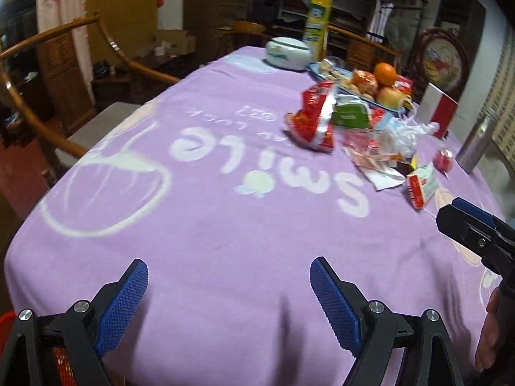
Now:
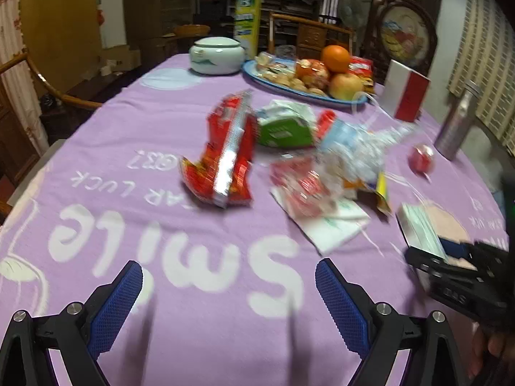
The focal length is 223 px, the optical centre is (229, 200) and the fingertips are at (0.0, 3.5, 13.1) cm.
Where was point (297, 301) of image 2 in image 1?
[366, 211]
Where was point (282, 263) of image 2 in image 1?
[355, 189]
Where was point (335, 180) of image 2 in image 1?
[384, 150]
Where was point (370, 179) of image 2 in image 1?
[407, 154]
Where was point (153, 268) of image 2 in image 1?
[273, 172]
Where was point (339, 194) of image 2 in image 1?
[386, 160]
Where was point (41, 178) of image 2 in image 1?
[154, 105]
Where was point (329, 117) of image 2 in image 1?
[380, 113]
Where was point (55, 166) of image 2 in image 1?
[166, 100]
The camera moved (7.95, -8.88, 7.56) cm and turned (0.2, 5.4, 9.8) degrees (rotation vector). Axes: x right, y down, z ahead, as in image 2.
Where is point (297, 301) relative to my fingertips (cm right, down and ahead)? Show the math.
Match in image 1: (366, 211)
Lens distortion: too large to triangulate
Depth: about 15.2 cm
Right of the camera: about 5.2 cm
Down from the camera: about 7.7 cm
Offset = (right, down, depth) - fingertips = (5.2, 7.7, 15.2) - (0.0, 3.5, 13.1) = (5.2, 4.2, 2.1) cm
Between the fingers? no
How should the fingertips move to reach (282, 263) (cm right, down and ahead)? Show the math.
Match in image 1: (355, 189)
Lens distortion: too large to triangulate
Depth: about 17.4 cm
Right of the camera: about 4.4 cm
Down from the camera: about 5.2 cm
Offset = (right, down, depth) - fingertips = (4.4, 5.2, 17.4) - (0.0, 3.5, 13.1) = (4.4, 1.7, 4.3) cm
Between the fingers? no
